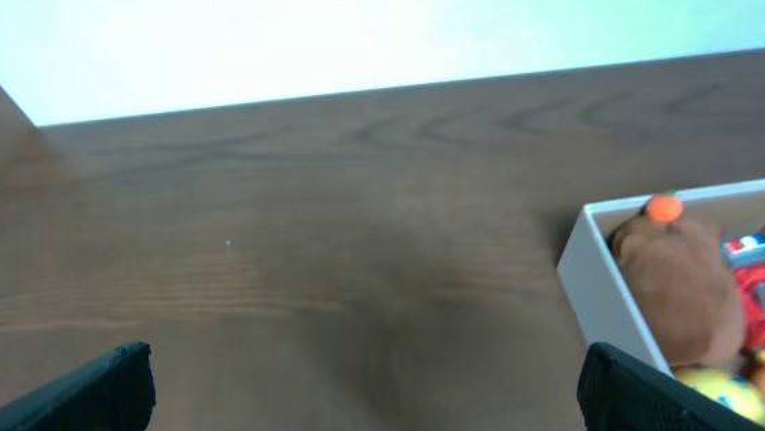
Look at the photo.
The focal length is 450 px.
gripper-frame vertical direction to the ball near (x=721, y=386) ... Down.
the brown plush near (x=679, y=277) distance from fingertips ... 12.5 inches.
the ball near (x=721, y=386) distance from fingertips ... 12.9 inches.
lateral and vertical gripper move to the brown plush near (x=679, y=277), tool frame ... Right by 9.0 inches; down by 4.4 inches.
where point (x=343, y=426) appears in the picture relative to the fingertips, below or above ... Below.
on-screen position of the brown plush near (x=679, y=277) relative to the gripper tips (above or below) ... Above.
